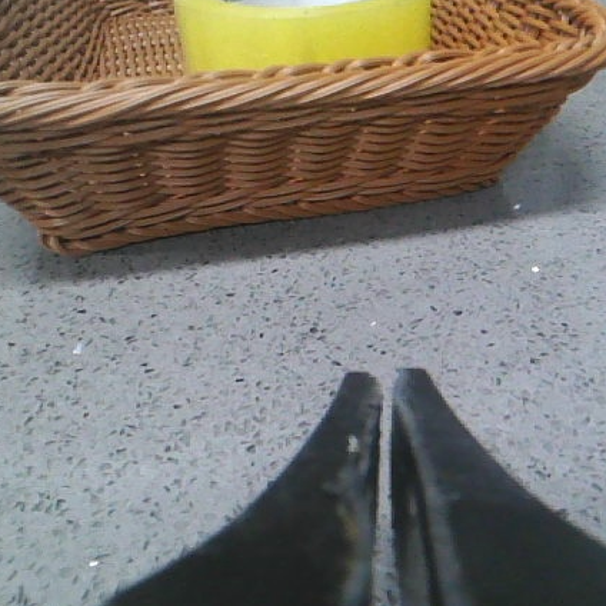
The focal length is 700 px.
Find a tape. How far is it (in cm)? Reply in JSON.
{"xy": [320, 10], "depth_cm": 26.5}
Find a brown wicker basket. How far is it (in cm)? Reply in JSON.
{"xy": [60, 103], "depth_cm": 19.2}
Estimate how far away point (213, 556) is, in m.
0.062
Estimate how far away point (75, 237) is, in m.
0.242
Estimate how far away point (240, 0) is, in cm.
31.9
